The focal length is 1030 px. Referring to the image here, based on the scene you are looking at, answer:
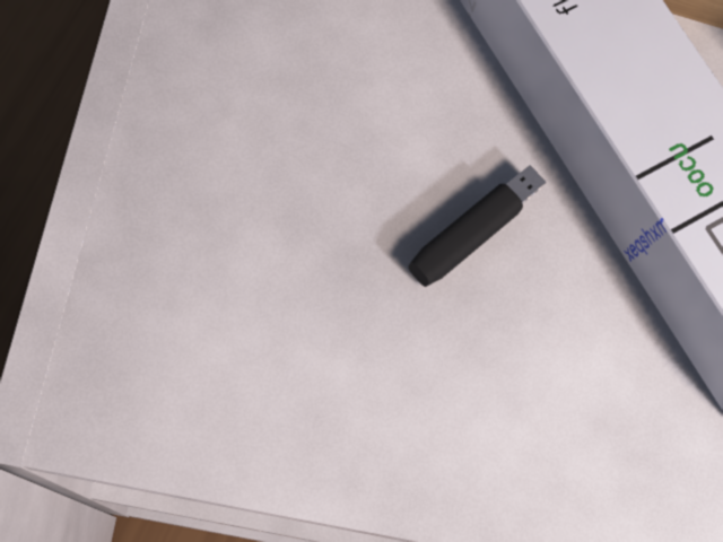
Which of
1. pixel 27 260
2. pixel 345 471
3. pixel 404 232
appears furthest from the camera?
pixel 27 260

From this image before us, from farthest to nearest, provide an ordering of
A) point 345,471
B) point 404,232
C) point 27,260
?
point 27,260, point 404,232, point 345,471

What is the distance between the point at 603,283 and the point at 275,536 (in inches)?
11.97

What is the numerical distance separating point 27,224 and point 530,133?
0.376 m

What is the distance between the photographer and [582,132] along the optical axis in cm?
33.2

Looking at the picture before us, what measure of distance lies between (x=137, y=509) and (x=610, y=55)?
37.8 cm

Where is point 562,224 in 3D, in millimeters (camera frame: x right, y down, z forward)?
(68, -16, 348)

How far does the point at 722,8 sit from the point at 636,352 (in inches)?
5.05

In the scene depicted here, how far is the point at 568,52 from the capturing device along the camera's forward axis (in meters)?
0.326

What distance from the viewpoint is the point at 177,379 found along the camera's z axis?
1.048 feet

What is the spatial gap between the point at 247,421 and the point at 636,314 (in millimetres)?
132

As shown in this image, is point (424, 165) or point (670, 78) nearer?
point (670, 78)

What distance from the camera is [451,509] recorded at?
1.041ft

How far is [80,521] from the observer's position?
46.6 cm

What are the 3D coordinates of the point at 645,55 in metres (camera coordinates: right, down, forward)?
(0.090, -0.068, 0.329)

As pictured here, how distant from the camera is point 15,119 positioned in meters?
0.644

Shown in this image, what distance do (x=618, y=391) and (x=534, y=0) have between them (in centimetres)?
12.8

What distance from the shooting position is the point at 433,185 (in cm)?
34.7

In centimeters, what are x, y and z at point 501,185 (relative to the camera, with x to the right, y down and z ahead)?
(4.5, -2.8, 33.6)

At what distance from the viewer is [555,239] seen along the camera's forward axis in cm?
34.6

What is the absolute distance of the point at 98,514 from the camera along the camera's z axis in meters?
0.515

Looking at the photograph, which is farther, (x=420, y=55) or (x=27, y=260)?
(x=27, y=260)
